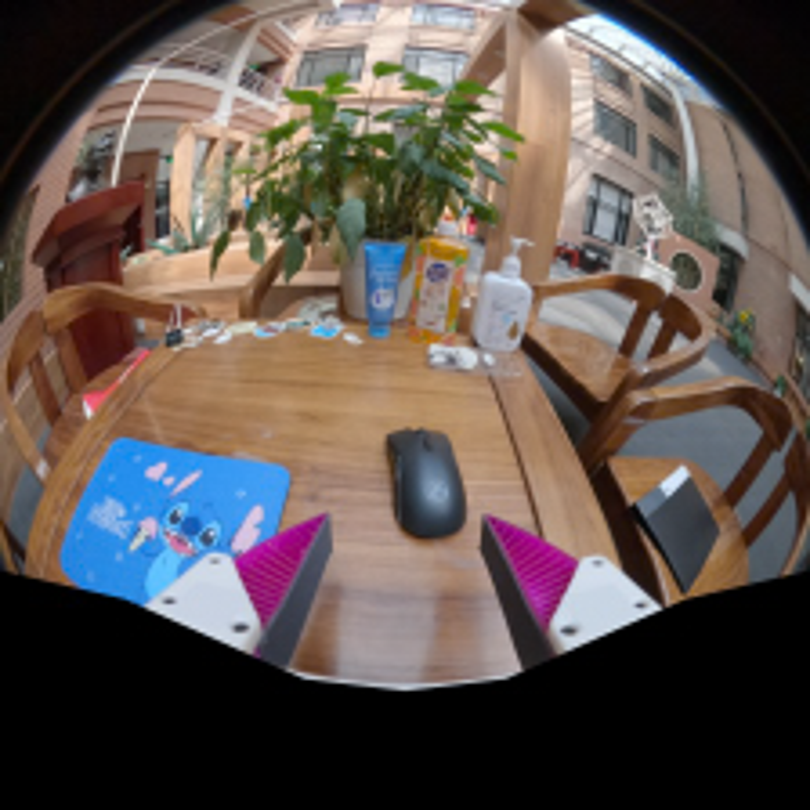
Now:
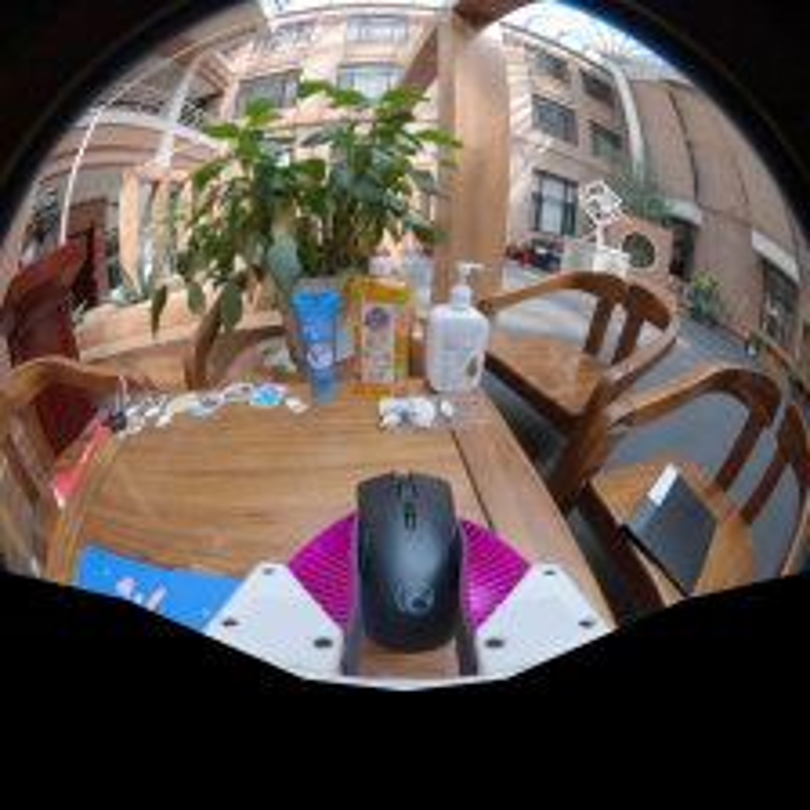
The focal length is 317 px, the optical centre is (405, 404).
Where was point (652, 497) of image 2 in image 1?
[663, 488]
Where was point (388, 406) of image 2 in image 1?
[437, 350]
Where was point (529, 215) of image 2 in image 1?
[584, 218]
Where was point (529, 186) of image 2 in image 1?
[586, 189]
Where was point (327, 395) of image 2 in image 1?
[382, 335]
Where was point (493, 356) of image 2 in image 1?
[532, 338]
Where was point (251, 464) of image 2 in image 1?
[307, 378]
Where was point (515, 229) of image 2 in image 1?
[568, 230]
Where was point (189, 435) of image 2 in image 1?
[248, 352]
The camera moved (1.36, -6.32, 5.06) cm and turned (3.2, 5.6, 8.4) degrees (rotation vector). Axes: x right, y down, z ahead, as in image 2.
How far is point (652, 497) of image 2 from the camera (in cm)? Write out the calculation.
Same point in image 1: (663, 488)
Lens distortion: too large to triangulate
Depth ≈ 47.7 cm
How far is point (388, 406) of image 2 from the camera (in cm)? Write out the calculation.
Same point in image 1: (437, 350)
Lens distortion: small
Corrected for the turn = (437, 350) rotated by (-3.2, -5.6, -8.4) degrees = (399, 366)
Disparity in y = 366 − 406 = -40 px
Pixels from centre = 366 − 404 = -38 px
Depth = (focal length × move down − pixels from centre × move ahead) ÷ disparity = (317 × (-6.32) − (-38) × 5.06) ÷ (-40) = (-2003.44 − (-192.28)) ÷ (-40) = -1811.16 ÷ (-40) = 45.3 cm
